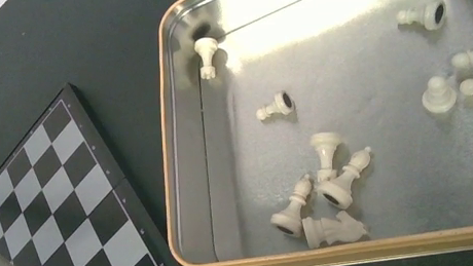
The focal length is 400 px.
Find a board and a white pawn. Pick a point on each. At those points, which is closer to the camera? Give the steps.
Board: pixel (59, 211), depth ≈ 34.9 cm
White pawn: pixel (335, 190), depth ≈ 21.7 cm
Depths: 21.7 < 34.9
Closer to the camera: white pawn
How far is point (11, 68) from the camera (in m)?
0.499
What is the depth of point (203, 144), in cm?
29.0
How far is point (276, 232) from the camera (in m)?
0.245
